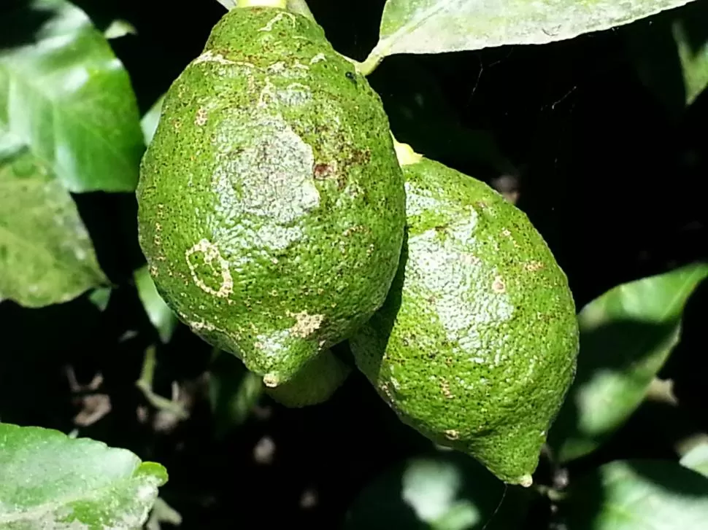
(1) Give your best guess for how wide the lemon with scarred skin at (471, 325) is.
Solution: Around 2.1 inches across.
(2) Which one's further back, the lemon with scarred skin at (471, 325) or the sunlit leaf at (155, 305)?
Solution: The sunlit leaf, it's more distant.
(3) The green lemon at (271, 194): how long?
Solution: 3.2 inches.
